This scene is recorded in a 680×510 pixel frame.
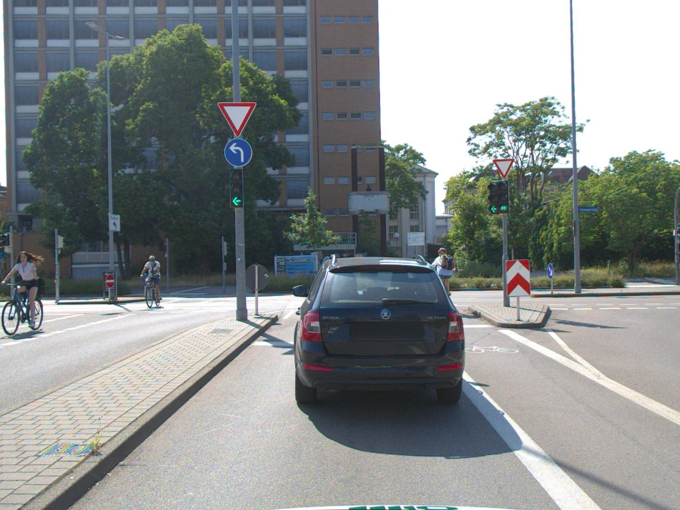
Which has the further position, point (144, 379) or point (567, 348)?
point (567, 348)

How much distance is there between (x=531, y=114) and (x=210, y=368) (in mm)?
65718

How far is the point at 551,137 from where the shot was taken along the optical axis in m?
64.6

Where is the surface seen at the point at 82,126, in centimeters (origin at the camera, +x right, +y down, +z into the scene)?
(-1902, -905, 5149)

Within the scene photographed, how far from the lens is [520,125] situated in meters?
66.1

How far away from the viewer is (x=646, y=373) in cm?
882

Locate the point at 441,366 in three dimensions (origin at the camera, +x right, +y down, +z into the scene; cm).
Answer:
(92, 97, 624)

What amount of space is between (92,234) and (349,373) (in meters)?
53.3

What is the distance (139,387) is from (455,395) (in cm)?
337

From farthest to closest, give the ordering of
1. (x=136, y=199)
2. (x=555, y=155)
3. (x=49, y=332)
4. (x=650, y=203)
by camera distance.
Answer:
(x=555, y=155) > (x=136, y=199) > (x=650, y=203) > (x=49, y=332)

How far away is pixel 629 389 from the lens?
25.6 feet

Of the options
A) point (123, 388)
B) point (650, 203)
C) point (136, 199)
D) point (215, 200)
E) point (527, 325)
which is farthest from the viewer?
point (215, 200)

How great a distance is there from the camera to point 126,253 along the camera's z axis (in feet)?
189

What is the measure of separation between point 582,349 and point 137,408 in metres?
7.37

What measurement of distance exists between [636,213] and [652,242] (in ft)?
42.1

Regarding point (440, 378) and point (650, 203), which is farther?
point (650, 203)

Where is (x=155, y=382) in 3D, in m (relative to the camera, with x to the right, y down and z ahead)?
(-2.02, 1.33, 7.62)

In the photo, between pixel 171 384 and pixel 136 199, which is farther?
pixel 136 199

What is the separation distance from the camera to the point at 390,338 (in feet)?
20.6

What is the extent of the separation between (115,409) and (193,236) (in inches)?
1847

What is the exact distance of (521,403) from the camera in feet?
21.3

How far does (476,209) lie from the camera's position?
76689mm

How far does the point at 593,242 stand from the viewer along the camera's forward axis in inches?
2169
